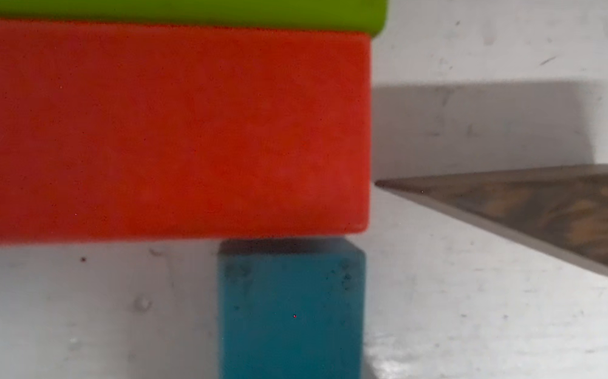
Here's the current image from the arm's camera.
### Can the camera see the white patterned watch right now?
no

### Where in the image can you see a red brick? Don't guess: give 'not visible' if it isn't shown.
column 153, row 129

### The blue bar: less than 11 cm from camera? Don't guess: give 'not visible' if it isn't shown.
yes

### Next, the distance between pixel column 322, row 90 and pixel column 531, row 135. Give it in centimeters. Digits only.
6.3

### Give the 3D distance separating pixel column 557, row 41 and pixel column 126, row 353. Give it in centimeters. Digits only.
11.9

